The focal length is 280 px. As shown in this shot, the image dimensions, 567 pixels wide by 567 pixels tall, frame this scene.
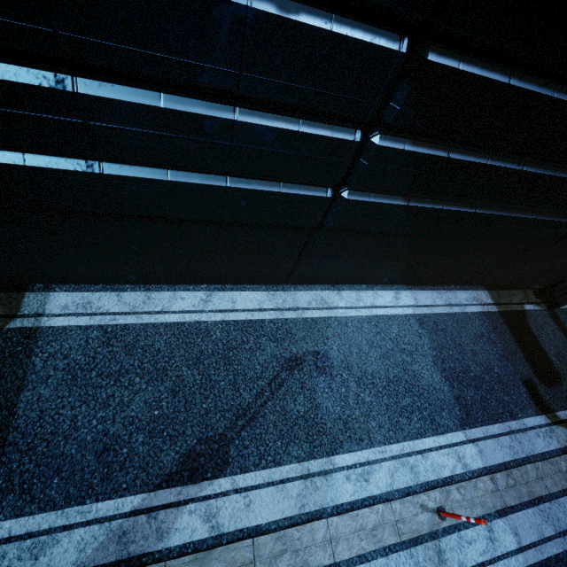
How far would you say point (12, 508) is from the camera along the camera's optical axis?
12.7 ft

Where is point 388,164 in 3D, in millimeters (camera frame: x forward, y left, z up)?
(3969, -1470, 1668)

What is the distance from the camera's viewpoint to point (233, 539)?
170 inches

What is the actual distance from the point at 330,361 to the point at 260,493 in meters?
2.74

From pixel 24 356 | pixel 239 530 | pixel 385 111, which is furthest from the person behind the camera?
pixel 24 356

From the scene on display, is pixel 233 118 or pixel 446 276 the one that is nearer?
pixel 233 118

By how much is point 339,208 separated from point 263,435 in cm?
421

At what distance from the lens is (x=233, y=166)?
3.63 m

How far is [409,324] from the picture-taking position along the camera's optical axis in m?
7.34

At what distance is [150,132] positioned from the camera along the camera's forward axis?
3102mm

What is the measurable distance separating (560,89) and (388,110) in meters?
2.16

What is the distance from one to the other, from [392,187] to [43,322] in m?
6.48

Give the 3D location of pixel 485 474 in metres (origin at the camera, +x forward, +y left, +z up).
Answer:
(5.84, -4.17, -3.94)

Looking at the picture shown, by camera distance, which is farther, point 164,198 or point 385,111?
point 164,198

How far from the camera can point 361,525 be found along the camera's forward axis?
4.80 m

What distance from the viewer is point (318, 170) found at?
153 inches

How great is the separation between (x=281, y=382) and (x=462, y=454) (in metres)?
4.09

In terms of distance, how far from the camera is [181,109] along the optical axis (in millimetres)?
2951

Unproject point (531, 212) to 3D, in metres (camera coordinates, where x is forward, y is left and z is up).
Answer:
(5.61, -4.90, 1.41)

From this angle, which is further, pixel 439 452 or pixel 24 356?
pixel 439 452

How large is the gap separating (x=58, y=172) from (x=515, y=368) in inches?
407

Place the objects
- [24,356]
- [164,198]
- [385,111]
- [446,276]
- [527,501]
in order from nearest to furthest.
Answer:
[385,111] → [164,198] → [24,356] → [527,501] → [446,276]

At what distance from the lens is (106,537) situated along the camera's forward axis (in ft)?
13.0
